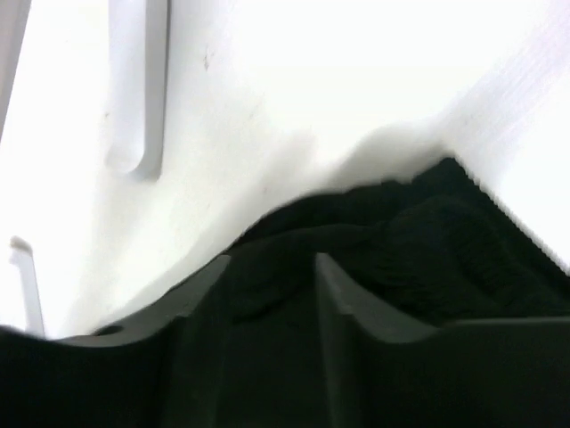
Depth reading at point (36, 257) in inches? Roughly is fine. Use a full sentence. The z-distance from the camera to point (36, 257) is 14 inches.
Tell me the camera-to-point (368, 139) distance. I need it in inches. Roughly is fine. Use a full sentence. From the viewpoint of this photo, point (368, 139) is 8 inches away.
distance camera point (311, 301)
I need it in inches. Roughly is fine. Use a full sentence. The distance between the lens and point (311, 301) is 9 inches.
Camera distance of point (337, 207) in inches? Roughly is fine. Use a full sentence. The camera sees point (337, 207) at a depth of 8 inches.
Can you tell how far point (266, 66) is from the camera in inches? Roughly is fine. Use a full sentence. Measured from the camera, point (266, 66) is 8 inches away.
